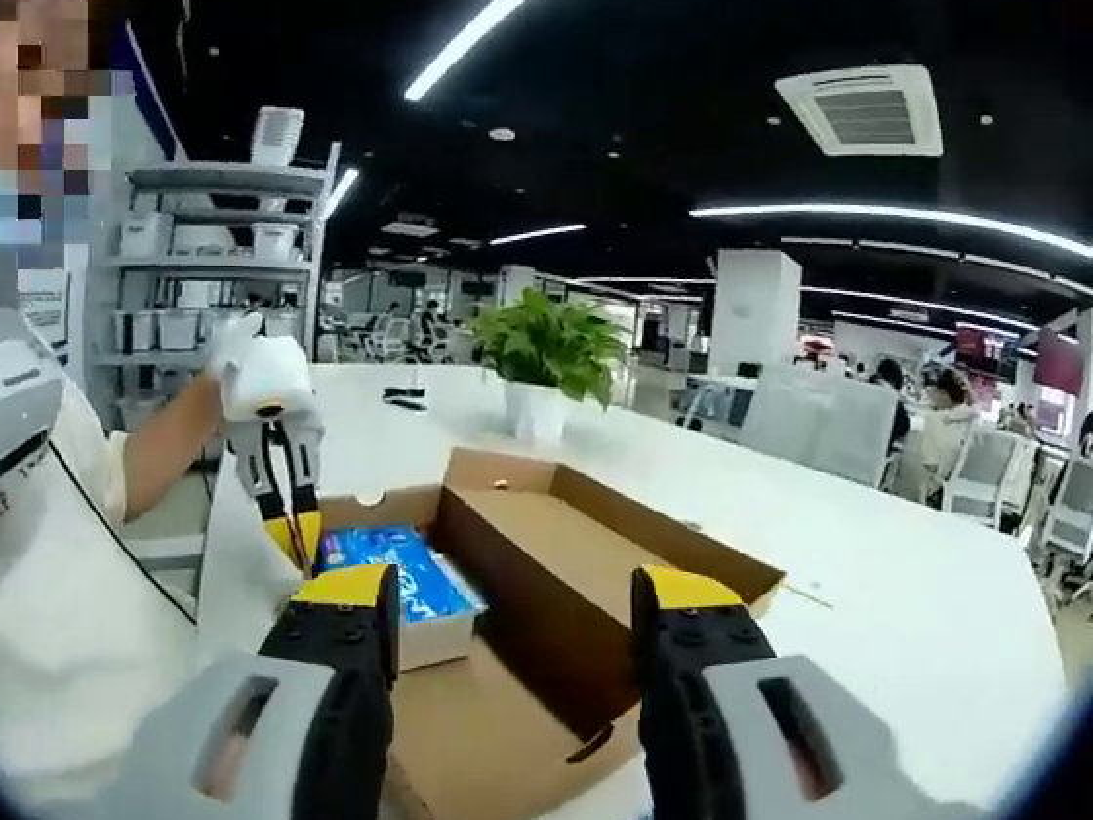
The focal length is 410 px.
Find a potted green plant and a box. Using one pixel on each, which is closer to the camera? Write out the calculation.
Potted green plant: at (553, 352), depth: about 85.1 cm
Box: at (510, 729), depth: about 20.6 cm
Depths: 20.6 < 85.1
Closer: box
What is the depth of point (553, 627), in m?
0.260
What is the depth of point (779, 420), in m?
0.972
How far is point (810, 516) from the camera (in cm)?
55.2
